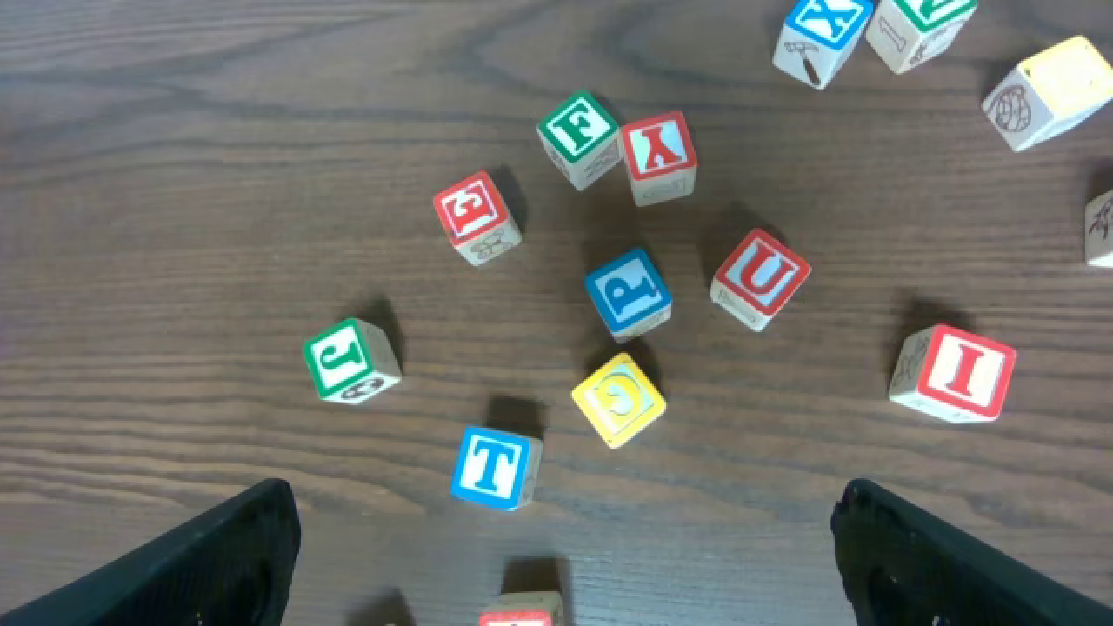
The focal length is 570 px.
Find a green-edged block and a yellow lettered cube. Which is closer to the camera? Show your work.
Green-edged block: pixel (350, 355), depth ≈ 26.2 cm
Yellow lettered cube: pixel (619, 400), depth ≈ 23.7 cm
Compare the depths: 23.7 < 26.2
Closer to the camera: yellow lettered cube
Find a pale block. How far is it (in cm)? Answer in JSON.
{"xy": [952, 376], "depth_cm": 21.8}
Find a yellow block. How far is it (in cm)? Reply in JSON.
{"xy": [1068, 72], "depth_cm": 23.6}
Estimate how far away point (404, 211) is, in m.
0.309
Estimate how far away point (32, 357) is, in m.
0.328
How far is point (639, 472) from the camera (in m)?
0.258
